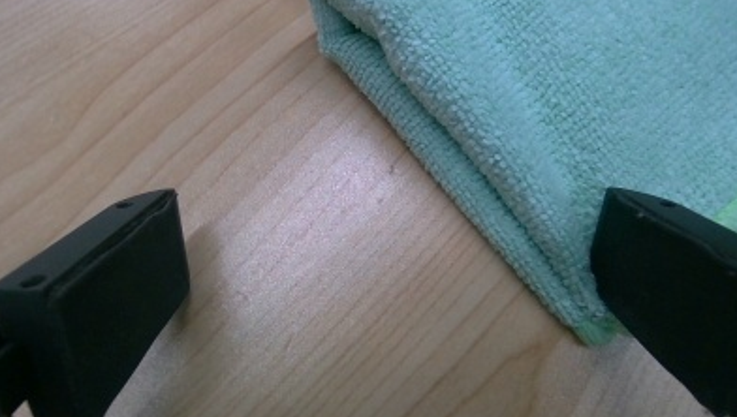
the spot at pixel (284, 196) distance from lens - 10.5cm
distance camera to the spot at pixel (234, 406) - 8.8cm
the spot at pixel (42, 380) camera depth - 5.6cm
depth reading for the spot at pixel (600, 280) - 8.4cm
